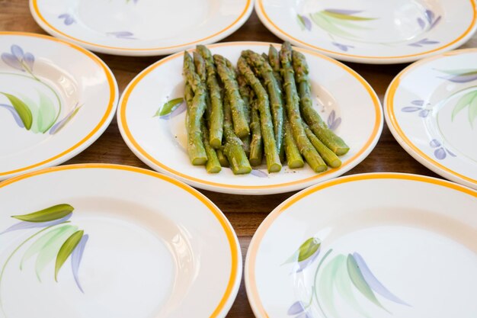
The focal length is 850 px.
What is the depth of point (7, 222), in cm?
74.2
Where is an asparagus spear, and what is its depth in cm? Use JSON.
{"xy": [295, 112], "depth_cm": 84.7}
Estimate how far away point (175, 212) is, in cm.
74.0
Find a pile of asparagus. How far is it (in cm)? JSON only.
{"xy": [255, 114], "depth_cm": 85.3}
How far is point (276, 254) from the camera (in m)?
0.711
